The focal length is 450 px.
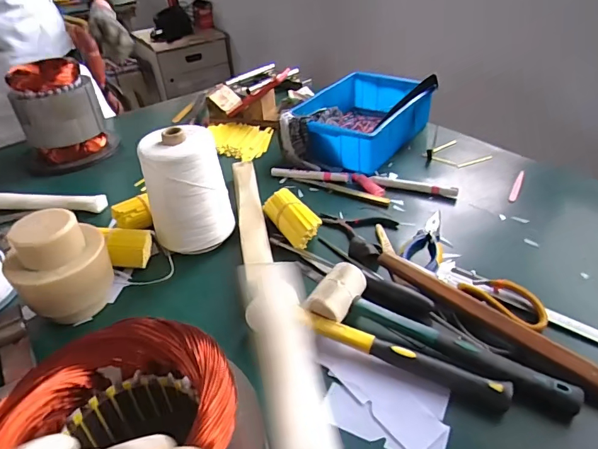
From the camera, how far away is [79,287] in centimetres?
52.9

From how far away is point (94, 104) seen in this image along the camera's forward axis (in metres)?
0.928

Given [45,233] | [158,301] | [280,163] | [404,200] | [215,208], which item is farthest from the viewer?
[280,163]

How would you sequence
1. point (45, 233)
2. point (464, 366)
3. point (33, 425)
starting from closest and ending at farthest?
point (33, 425)
point (464, 366)
point (45, 233)

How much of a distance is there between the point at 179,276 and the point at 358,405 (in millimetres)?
300

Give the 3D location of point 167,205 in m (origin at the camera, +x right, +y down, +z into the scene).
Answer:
(-0.180, -0.026, 0.611)

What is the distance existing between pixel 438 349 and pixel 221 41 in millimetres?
2571

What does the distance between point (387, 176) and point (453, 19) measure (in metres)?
1.125

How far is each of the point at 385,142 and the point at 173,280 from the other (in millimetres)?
447

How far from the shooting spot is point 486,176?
0.772 meters

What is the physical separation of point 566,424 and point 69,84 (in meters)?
0.975

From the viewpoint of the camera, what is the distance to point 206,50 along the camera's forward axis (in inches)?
103.46

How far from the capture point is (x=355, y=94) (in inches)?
42.11

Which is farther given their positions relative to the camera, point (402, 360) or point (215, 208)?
point (215, 208)

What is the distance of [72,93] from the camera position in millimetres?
883

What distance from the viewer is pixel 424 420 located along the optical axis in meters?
0.426

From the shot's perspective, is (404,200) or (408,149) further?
(408,149)

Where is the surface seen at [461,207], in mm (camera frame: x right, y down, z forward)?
(263, -27, 720)

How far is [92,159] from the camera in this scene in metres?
0.981

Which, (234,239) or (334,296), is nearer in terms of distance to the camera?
(334,296)

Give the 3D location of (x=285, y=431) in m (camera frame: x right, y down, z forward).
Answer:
(-0.008, 0.119, 0.256)

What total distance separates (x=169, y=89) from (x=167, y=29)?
0.328 meters

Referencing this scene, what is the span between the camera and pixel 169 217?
62.1 centimetres
